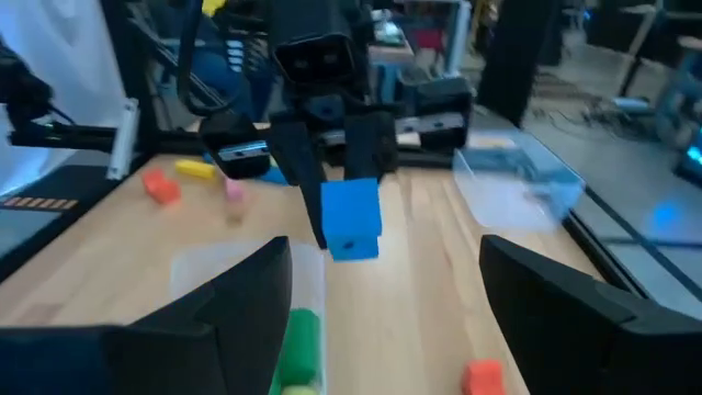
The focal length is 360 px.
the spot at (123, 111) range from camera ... 0.631 metres.
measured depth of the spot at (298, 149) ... 0.221 metres.
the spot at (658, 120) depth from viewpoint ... 3.273 metres.
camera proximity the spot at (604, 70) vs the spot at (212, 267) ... The spot at (212, 267).
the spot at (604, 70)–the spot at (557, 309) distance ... 5.077 metres.
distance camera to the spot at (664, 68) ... 3.215 metres.
